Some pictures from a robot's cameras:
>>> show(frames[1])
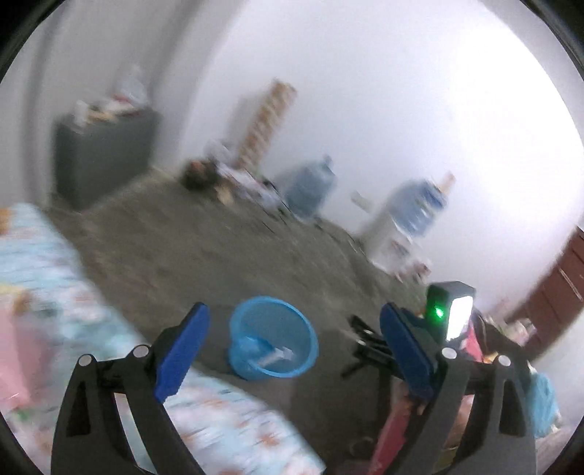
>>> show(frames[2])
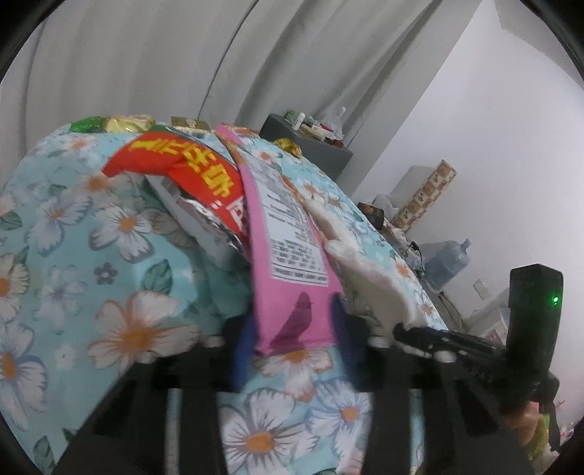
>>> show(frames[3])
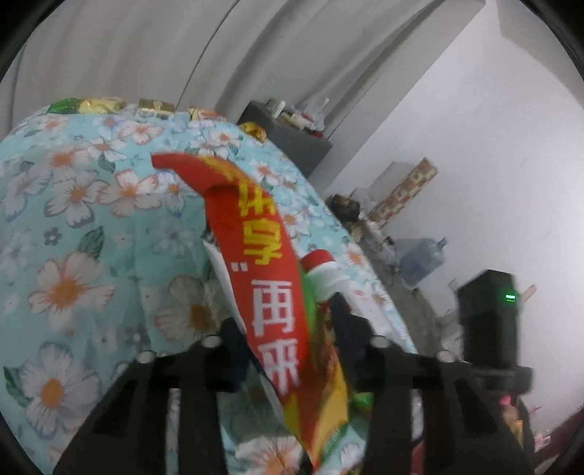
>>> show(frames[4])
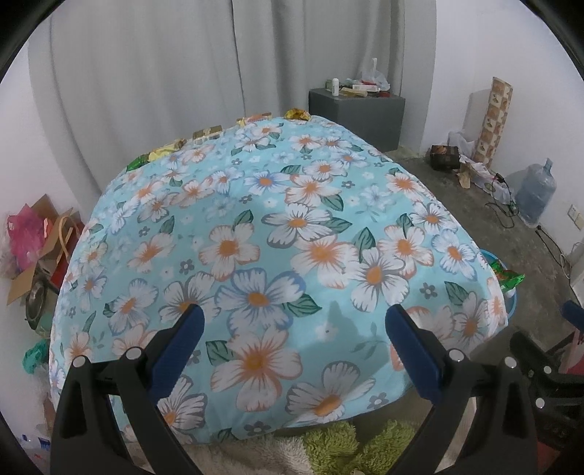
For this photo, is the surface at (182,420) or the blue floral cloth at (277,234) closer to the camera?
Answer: surface at (182,420)
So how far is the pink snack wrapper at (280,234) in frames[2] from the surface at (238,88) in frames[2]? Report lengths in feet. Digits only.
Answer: 4
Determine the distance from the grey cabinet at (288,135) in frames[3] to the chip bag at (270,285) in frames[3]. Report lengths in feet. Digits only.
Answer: 4
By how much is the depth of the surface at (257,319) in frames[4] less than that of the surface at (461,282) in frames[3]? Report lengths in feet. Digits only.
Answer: 4
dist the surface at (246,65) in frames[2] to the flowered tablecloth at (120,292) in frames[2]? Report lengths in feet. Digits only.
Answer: 4
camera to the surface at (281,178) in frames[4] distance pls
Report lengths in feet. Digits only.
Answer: 1
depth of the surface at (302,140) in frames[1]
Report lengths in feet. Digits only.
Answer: 5
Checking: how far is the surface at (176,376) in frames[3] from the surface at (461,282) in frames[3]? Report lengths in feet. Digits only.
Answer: 7
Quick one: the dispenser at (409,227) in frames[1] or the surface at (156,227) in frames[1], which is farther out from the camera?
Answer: dispenser at (409,227) in frames[1]
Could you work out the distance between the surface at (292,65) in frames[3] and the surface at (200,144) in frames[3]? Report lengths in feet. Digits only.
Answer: 4
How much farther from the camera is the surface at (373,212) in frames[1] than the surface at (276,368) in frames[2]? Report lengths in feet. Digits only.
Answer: 5
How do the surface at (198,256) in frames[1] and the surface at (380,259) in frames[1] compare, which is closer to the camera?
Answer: surface at (198,256) in frames[1]
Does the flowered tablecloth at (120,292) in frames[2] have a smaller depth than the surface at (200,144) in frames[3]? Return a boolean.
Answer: true
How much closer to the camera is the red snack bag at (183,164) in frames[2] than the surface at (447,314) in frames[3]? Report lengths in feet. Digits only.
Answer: 5
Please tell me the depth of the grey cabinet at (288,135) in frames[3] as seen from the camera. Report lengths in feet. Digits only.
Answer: 4
